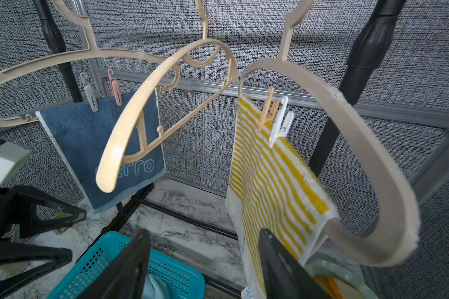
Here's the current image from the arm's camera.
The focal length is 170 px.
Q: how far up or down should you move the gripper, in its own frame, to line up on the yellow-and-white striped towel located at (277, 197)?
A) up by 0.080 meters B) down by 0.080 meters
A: B) down by 0.080 meters
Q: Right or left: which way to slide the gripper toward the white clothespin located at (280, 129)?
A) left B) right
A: B) right
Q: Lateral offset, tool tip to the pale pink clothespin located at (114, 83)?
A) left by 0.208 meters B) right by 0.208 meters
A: A) left by 0.208 meters
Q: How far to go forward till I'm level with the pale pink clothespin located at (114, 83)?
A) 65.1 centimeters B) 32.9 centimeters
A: B) 32.9 centimeters
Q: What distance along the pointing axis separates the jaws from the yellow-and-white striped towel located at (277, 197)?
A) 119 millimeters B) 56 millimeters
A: A) 119 millimeters
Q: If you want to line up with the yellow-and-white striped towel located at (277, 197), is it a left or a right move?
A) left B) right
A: B) right
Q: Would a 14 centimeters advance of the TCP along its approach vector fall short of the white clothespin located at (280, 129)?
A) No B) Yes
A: B) Yes
